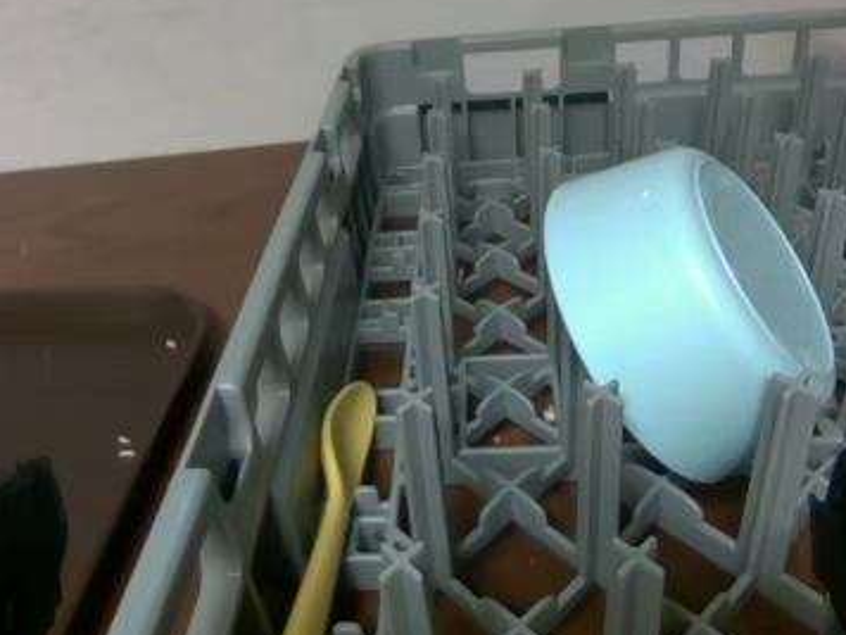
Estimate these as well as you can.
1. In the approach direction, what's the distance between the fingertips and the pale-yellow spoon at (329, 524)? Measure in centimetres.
12.4 centimetres along the approach axis.
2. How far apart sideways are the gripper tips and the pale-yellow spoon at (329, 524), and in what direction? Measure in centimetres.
3.4 centimetres to the left or so.
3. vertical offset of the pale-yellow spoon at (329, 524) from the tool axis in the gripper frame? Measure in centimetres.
You'd move 12.5 centimetres down.
